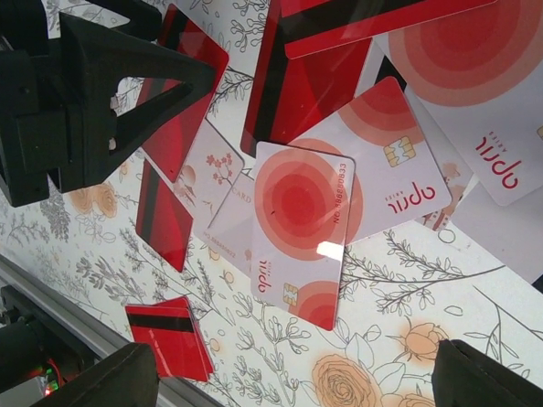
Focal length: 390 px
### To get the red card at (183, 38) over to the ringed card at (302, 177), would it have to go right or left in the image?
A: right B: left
A

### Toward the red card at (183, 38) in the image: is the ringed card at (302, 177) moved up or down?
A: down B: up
B

